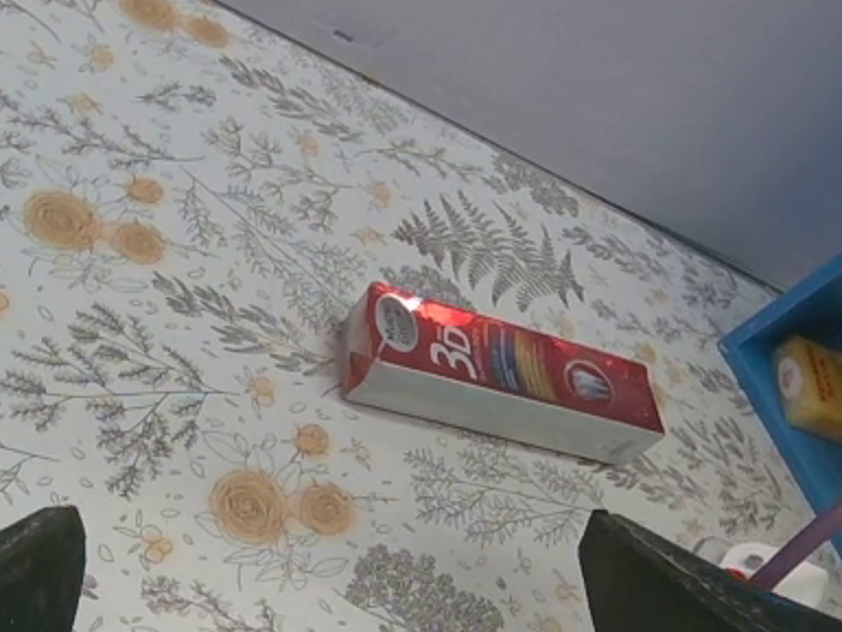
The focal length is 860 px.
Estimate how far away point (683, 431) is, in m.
0.596
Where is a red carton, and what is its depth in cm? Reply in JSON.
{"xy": [425, 357], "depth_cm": 46.6}
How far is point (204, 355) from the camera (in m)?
0.449
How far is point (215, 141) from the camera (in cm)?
53.0
